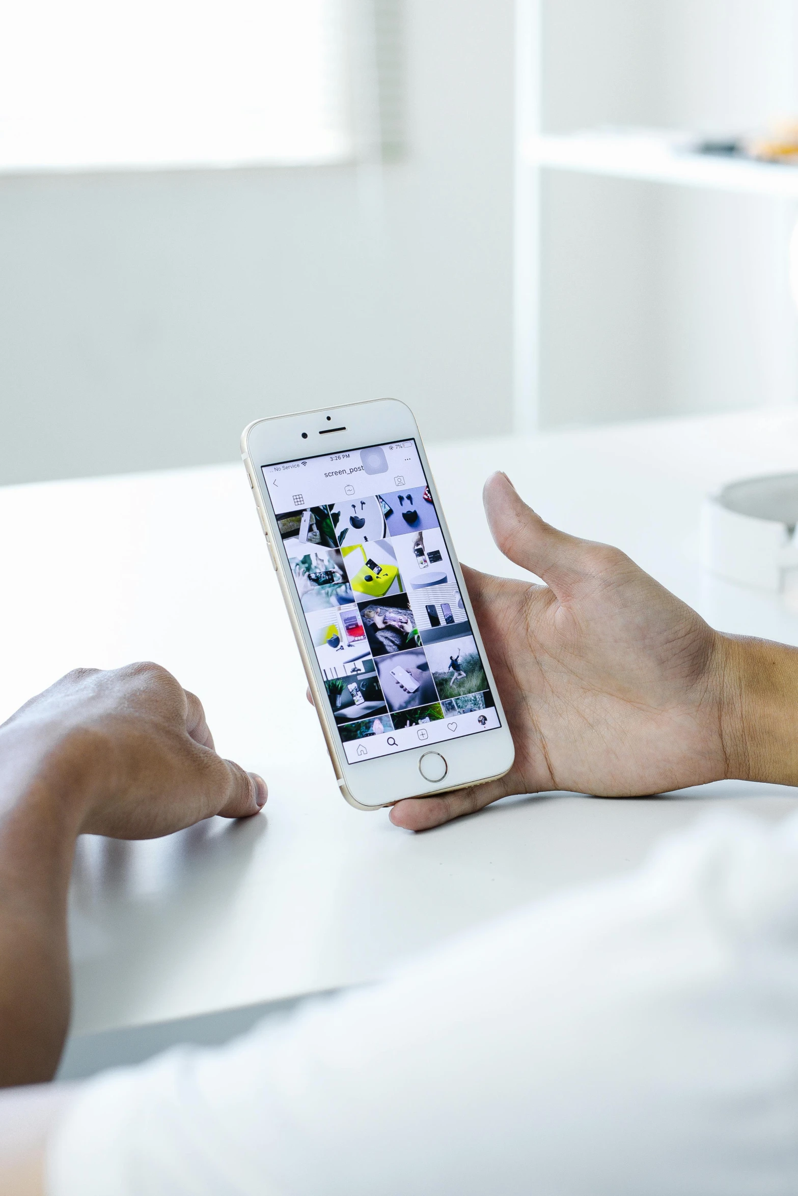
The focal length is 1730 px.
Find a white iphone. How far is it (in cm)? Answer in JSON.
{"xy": [385, 603], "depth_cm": 59.6}
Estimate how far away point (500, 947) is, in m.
0.417
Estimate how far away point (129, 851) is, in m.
0.561
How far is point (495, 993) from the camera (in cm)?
41.0
